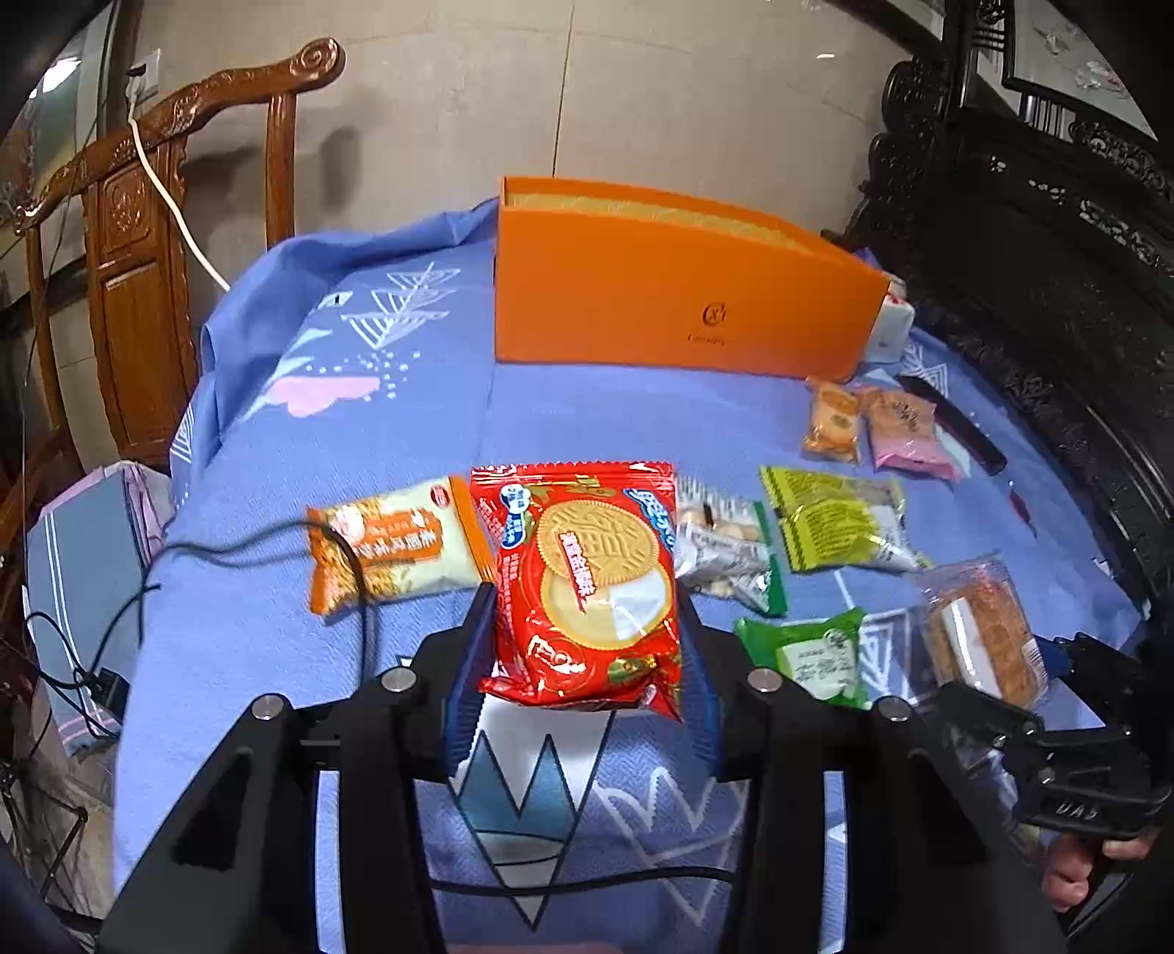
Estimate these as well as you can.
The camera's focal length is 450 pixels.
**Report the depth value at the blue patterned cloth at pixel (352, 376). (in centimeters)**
around 29.6 cm

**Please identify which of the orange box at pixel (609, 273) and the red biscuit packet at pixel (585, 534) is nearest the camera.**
the red biscuit packet

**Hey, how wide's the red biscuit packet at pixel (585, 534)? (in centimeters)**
around 4.3 cm

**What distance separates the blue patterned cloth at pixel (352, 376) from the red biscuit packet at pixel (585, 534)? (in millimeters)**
around 263 mm

